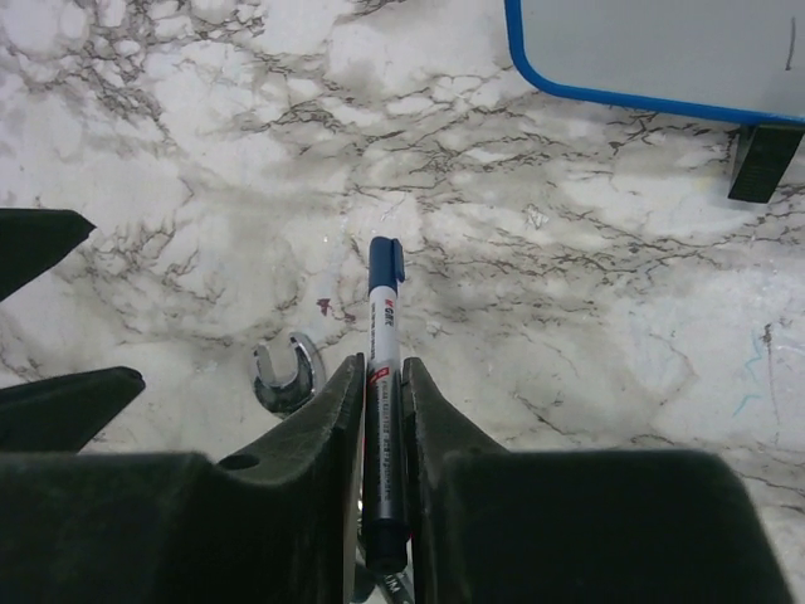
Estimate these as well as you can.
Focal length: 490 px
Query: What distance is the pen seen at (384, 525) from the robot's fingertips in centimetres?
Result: 5.3 cm
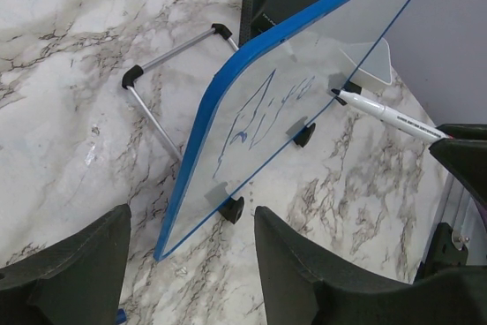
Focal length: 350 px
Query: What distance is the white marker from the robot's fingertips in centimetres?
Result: 15.5 cm
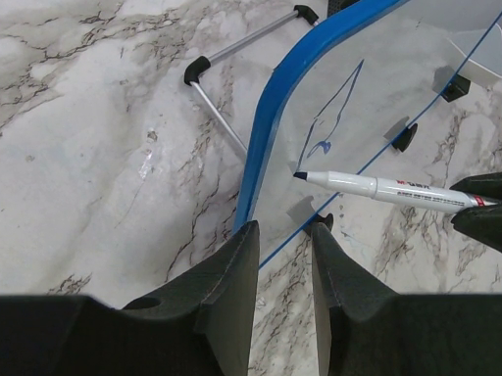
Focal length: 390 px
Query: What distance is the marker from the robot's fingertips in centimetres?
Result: 5.1 cm
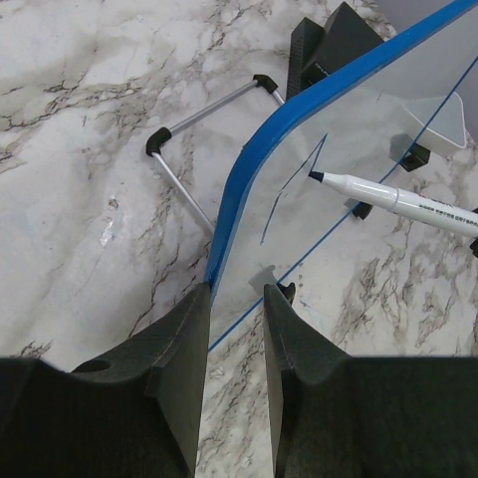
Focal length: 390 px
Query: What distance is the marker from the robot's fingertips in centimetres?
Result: 7.4 cm
